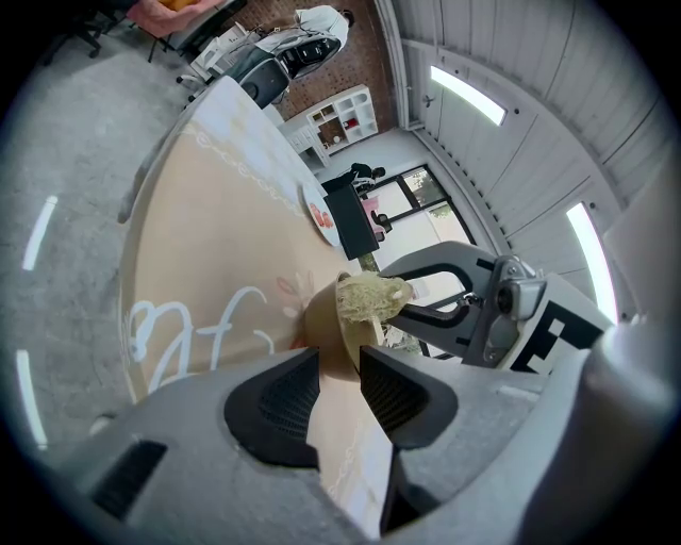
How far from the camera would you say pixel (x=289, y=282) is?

Looks like 15.5 centimeters.

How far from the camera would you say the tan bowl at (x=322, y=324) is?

Looks like 11.9 centimeters.

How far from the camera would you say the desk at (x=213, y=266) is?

Looks like 8.3 centimeters.

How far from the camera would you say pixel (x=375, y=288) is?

Looks like 13.2 centimeters.

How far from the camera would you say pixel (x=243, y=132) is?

Looks like 15.2 centimeters.

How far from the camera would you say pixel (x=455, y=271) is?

Looks like 12.2 centimeters.

